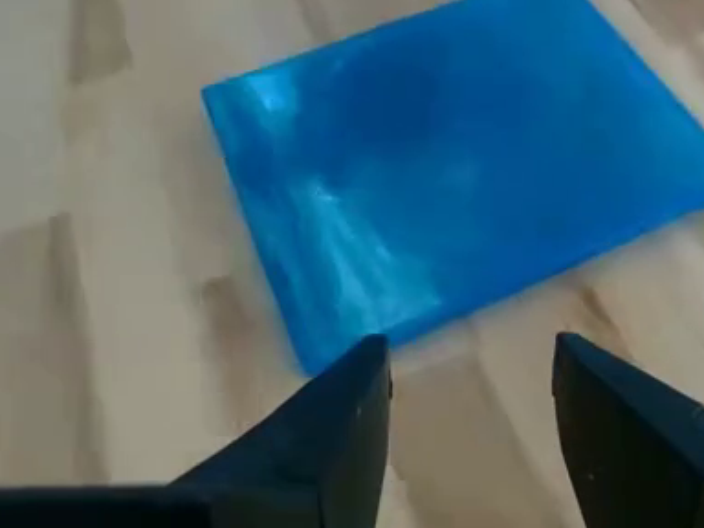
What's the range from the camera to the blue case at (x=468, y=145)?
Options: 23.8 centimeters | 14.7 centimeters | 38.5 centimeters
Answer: 23.8 centimeters
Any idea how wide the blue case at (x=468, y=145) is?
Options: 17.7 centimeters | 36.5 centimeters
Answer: 17.7 centimeters
